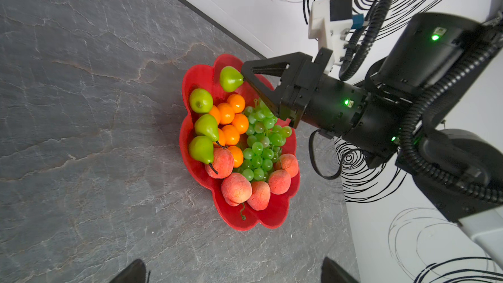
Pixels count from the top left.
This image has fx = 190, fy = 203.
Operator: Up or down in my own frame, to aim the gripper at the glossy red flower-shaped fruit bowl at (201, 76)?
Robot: Up.
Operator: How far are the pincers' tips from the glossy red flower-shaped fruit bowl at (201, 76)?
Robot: 227 millimetres.
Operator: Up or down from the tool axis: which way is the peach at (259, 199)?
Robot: Down.
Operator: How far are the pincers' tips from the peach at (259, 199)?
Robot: 191 millimetres.
